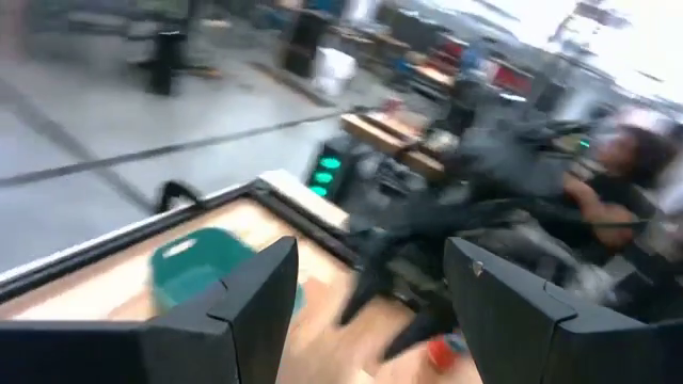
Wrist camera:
The trays at pixel (203, 269) is it farther from camera than the spot at pixel (655, 38)? Return a boolean.
false
Please estimate how far the trays at pixel (203, 269) lies from the spot at pixel (409, 24).
Somewhere around 5.03 m.
Please tell me the depth of the spot at pixel (37, 314) as seen from the camera.
I'd estimate 0.42 m.
Which is the more faraway one, the spot at pixel (88, 197) or the spot at pixel (409, 24)?
It would be the spot at pixel (409, 24).
Would you say the spot at pixel (233, 162) sits under 2 m away from the camera? Return a boolean.
false
What's the distance between the spot at pixel (390, 269) and the spot at pixel (378, 84)?
I'd say 5.30 m.
Is the separation between the spot at pixel (390, 269) and the camera under 0.2 m? Return a boolean.
false
Depth to the spot at pixel (378, 84), please.
I'd say 5.31 m.
